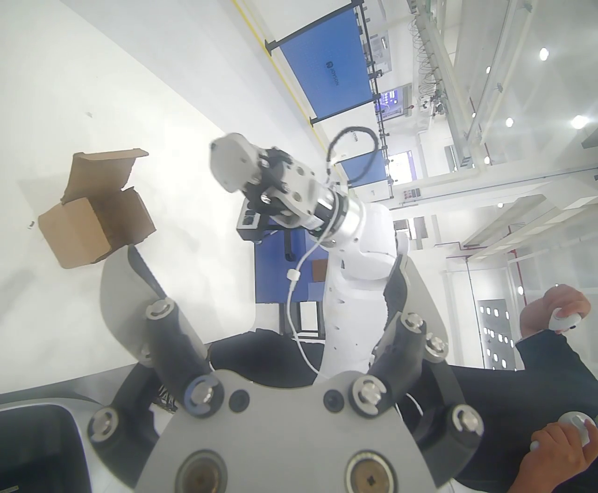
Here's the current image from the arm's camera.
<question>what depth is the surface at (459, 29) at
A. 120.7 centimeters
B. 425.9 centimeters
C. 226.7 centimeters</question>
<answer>B.</answer>
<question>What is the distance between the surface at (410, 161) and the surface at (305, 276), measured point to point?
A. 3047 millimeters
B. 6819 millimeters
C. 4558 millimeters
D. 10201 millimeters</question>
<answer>B.</answer>
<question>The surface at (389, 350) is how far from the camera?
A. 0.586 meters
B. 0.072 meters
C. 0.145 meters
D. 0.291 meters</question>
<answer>B.</answer>
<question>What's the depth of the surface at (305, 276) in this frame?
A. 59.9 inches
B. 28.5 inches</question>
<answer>B.</answer>
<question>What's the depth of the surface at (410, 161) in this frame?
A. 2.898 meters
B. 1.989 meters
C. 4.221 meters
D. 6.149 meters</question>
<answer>D.</answer>
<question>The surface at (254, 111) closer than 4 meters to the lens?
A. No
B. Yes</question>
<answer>B.</answer>
